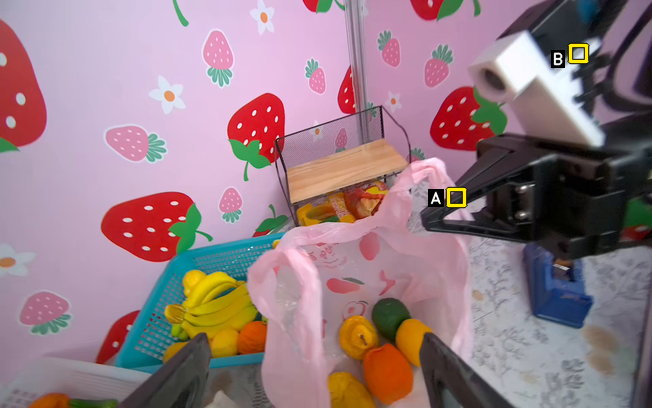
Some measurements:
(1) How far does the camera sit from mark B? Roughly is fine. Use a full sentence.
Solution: The z-distance from the camera to mark B is 133 mm.
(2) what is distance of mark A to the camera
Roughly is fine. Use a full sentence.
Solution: The range from the camera to mark A is 179 mm.
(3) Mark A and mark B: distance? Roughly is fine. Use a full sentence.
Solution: Measured point to point, mark A and mark B are 98 mm apart.
